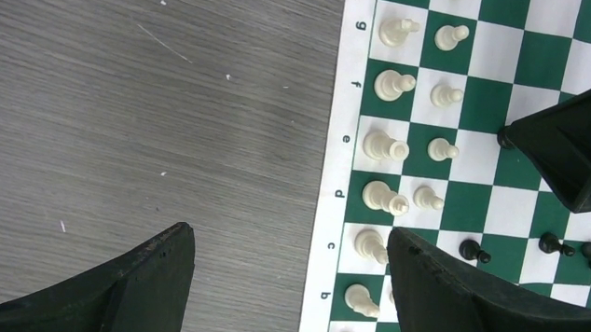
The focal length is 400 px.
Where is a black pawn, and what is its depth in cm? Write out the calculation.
Location: (470, 251)
Endpoints: (461, 245), (490, 260)
Size in pixels = sqrt((490 - 461)**2 + (260 - 245)**2) = 33 px
Real size ~ 2.3 cm
Distance from the camera = focal length * real size / size in pixels = 400 * 2.3 / 33 = 27.9 cm
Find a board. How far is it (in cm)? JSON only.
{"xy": [561, 18], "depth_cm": 28.4}
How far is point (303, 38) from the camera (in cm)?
25.6
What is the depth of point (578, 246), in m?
0.32
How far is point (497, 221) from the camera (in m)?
0.30
